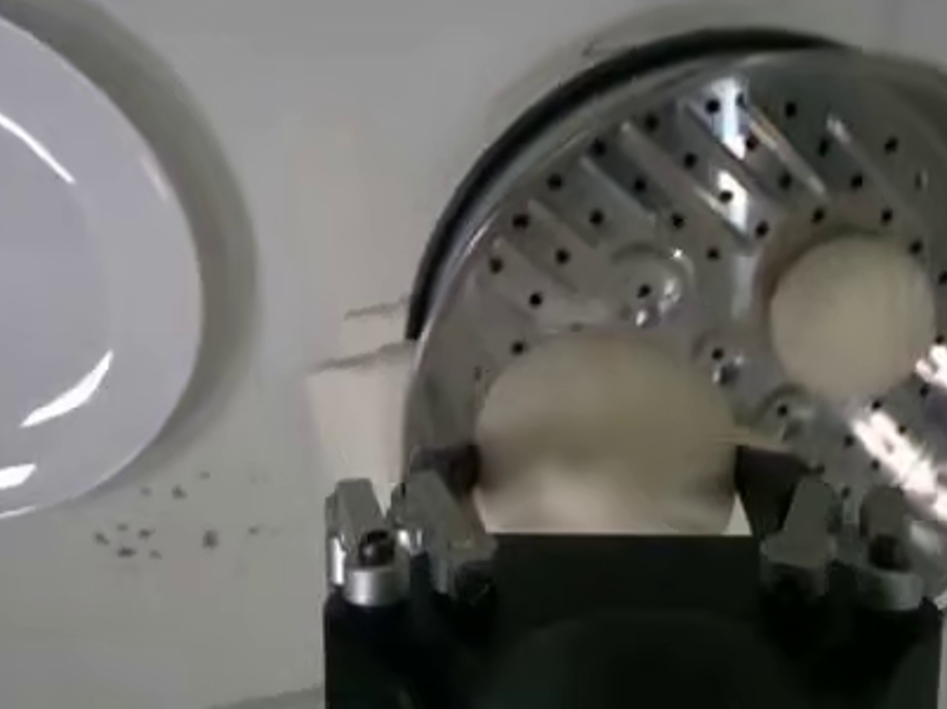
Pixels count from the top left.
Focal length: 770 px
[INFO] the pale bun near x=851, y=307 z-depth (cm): 33.6
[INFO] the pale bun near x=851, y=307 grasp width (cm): 7.2
